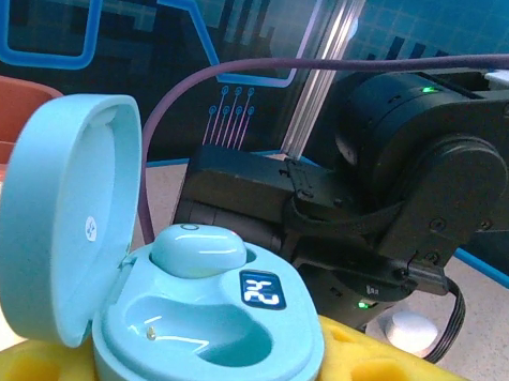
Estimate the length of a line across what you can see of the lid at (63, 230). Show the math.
True size ≈ 3.7 cm
Opposite edges: (45, 341), (86, 94)
Apparent size = √((86 - 45)² + (341 - 94)²) = 250 px
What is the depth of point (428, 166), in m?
0.156
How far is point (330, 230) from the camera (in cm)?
18.2
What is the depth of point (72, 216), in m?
0.072
